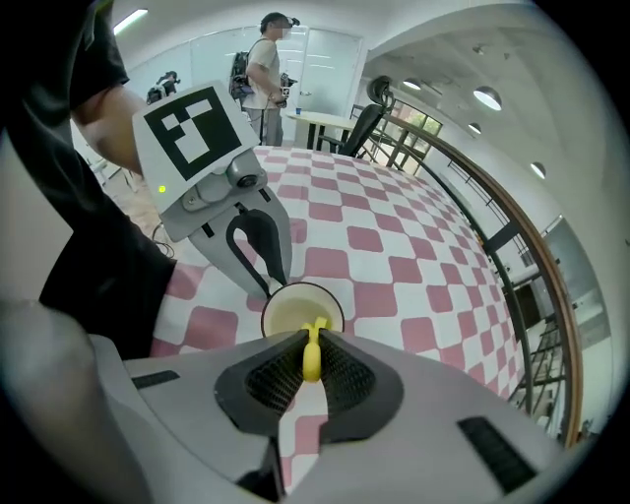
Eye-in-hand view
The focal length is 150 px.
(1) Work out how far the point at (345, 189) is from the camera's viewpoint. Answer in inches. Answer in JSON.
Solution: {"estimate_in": 16.6}
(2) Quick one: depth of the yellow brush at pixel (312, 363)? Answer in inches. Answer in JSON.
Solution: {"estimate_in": 3.2}
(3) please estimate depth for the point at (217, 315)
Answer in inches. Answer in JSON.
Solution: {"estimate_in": 7.6}
